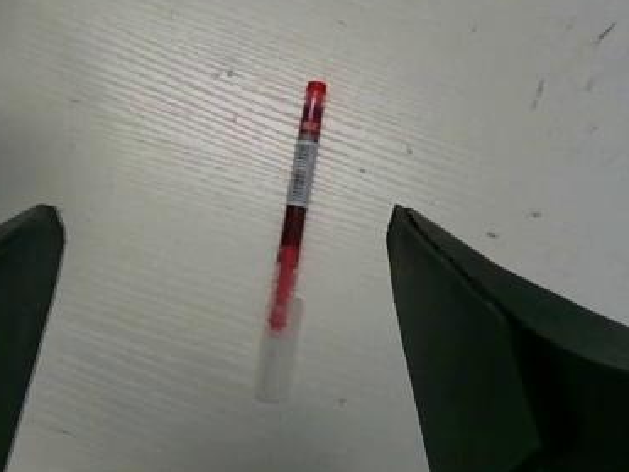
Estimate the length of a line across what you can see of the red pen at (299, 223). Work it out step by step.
Actual size ≈ 14.3 cm
Opposite edges: (270, 399), (323, 84)
Size in pixels = √((323 - 270)² + (399 - 84)²) = 319 px
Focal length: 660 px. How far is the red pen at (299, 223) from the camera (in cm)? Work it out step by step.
Depth = focal length · actual size / size in pixels = 660 · 14.3 / 319 = 29.6 cm
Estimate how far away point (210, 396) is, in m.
0.29
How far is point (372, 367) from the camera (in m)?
0.29
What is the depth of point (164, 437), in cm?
28.8
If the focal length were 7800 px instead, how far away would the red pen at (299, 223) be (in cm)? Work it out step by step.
Depth = focal length · actual size / size in pixels = 7800 · 14.3 / 319 = 349.7 cm
